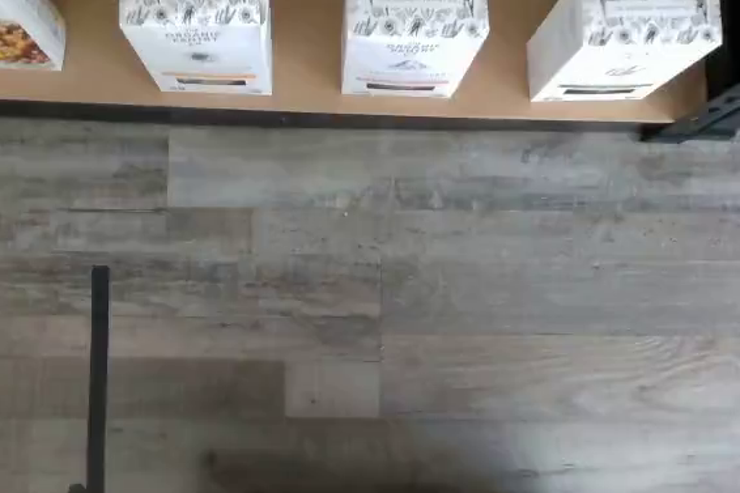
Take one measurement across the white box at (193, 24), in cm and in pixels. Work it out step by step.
True size ≈ 12.5 cm
Opposite edges: (120, 24), (269, 24)
Size in pixels = 269 - 120 = 149 px
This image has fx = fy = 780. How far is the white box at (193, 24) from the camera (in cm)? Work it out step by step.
Distance from the camera = focal length * true size / size in pixels = 780 * 12.5 / 149 = 65.4 cm
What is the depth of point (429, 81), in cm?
78.9
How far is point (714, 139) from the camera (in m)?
0.929
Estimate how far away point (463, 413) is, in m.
0.878
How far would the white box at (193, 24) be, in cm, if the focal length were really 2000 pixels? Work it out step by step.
Distance from the camera = focal length * true size / size in pixels = 2000 * 12.5 / 149 = 167.8 cm
